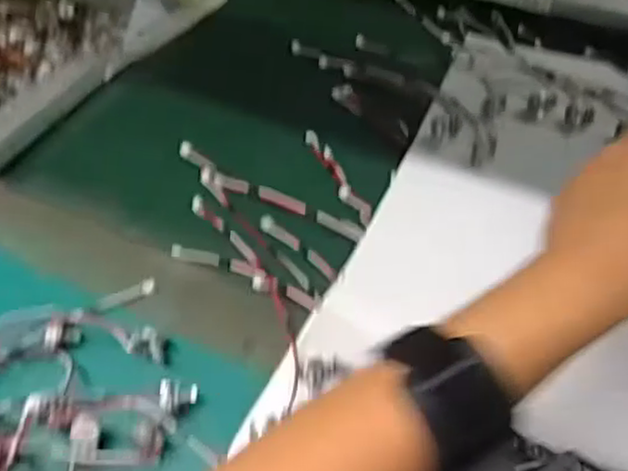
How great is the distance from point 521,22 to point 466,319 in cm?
45.0

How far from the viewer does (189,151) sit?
1.835ft

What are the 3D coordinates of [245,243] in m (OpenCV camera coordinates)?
(-0.047, 0.005, 0.504)

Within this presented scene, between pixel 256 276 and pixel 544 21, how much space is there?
1.184ft

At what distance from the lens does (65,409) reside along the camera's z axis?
42.5 centimetres

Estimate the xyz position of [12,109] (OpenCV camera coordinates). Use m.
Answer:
(-0.239, -0.102, 0.578)

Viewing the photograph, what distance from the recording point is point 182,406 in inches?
16.83

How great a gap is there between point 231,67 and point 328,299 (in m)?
0.39

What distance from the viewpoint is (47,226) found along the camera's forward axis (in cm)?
53.2

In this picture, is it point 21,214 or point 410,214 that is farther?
point 21,214

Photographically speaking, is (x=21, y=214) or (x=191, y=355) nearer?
(x=191, y=355)

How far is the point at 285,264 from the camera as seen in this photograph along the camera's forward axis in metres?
0.49

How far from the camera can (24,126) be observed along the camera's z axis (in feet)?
1.89

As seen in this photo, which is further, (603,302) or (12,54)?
(12,54)

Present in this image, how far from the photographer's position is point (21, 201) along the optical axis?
0.55m

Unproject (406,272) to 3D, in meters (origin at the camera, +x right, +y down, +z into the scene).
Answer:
(0.059, 0.023, 0.438)

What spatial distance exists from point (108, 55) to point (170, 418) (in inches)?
13.53

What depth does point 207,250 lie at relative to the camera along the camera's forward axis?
1.655 feet

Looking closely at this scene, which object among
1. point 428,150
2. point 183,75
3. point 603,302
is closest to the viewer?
point 603,302

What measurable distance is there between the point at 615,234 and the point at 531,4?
417 millimetres

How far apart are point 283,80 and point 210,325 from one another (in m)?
0.35

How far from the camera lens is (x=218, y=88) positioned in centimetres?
74.5

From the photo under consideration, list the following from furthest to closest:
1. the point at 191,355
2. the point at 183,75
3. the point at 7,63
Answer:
the point at 183,75 > the point at 7,63 > the point at 191,355
